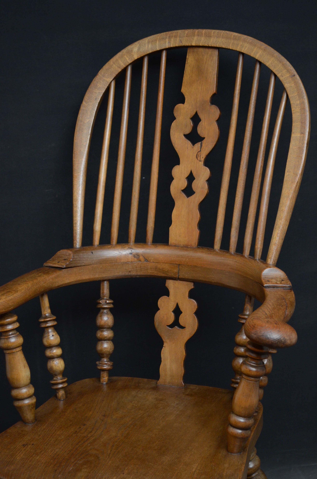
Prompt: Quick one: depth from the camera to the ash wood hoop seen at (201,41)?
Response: 1.39 meters

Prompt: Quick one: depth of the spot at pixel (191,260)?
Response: 1.38 meters

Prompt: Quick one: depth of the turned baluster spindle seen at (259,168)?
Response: 1.35 meters

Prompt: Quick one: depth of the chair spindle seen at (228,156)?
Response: 1.38 meters

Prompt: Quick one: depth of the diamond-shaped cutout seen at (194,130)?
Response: 1.59 meters

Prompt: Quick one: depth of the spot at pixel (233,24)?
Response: 1.54 meters

